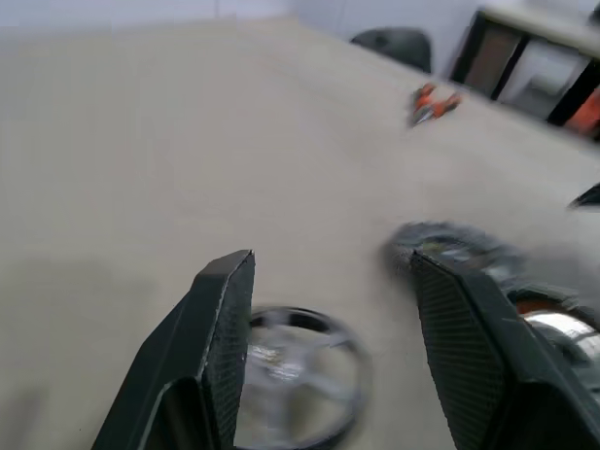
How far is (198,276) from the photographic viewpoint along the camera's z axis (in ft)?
0.259

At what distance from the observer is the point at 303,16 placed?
0.831 m

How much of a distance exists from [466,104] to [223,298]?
0.609 m

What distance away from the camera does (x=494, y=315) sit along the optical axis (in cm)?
6.7

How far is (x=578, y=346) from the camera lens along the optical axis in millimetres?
220

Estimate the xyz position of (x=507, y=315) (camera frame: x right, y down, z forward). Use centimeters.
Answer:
(3.7, 1.6, 6.7)

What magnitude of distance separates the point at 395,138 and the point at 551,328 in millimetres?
268

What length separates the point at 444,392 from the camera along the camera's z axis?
8.1cm

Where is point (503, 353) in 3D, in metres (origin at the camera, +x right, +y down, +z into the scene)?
(0.033, 0.021, 0.061)

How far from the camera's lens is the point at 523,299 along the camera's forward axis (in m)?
0.244

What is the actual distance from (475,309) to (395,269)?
0.205 m

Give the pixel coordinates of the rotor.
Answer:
(300, 379)

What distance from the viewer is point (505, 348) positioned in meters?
0.061

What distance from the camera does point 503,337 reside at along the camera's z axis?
2.47 inches
